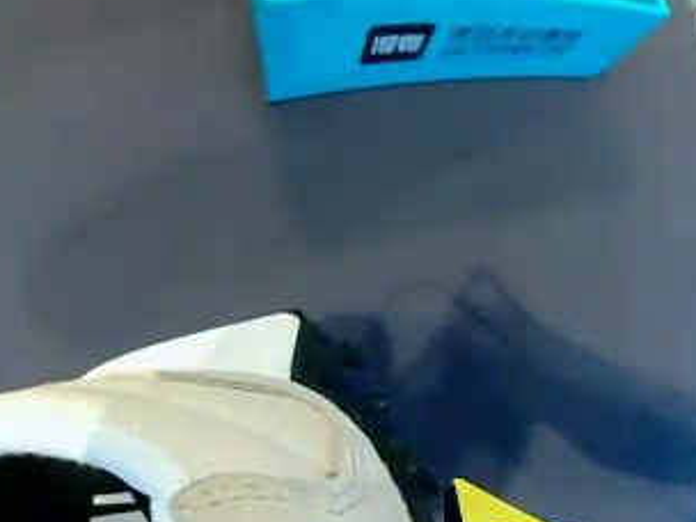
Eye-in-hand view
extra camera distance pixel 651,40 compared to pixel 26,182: 139 millimeters.
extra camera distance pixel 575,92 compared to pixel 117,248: 92 millimeters.
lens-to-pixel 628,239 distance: 442 millimeters.
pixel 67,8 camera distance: 417 millimeters.
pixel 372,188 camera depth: 415 millimeters.
